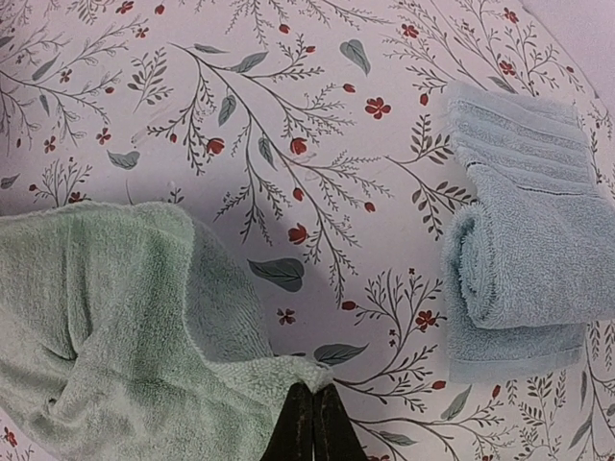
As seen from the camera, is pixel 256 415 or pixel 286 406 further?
pixel 256 415

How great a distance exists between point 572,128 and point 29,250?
0.45 metres

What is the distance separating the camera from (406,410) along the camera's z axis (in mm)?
185

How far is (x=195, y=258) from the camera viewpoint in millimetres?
190

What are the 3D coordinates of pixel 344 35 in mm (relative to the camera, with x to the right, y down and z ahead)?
(26, -143, 212)

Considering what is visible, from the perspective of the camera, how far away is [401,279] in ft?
0.64

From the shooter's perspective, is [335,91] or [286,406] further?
[335,91]

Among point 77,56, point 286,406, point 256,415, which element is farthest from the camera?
point 77,56

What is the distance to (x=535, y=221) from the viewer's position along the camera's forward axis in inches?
6.11

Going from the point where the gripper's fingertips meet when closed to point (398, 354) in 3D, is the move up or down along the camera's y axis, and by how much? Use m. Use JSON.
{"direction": "down", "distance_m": 0.027}

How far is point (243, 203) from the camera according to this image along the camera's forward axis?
0.641 ft

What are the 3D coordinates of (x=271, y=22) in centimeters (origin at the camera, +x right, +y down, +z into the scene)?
(-2.8, -15.4, 21.1)

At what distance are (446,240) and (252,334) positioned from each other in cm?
12.9

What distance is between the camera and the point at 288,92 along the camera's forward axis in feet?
0.67

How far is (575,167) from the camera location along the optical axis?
8.11 inches

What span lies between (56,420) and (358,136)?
315 mm

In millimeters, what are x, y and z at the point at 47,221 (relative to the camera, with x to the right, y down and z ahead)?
(-191, -5, 187)

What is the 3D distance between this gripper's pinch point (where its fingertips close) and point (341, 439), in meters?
0.03

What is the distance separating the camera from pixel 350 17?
0.704 feet

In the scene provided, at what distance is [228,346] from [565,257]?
208mm

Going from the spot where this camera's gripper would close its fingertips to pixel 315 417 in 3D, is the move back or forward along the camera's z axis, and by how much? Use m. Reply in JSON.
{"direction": "back", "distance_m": 0.019}

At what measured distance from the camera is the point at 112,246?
0.627ft

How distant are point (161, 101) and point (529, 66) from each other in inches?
11.95

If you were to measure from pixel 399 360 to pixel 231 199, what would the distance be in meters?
0.14

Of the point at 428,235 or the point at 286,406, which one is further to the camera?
the point at 428,235

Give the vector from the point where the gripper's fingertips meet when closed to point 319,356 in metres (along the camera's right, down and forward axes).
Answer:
(0.005, 0.025, 0.094)

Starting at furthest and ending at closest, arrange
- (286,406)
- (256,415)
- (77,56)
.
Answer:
(77,56) → (256,415) → (286,406)
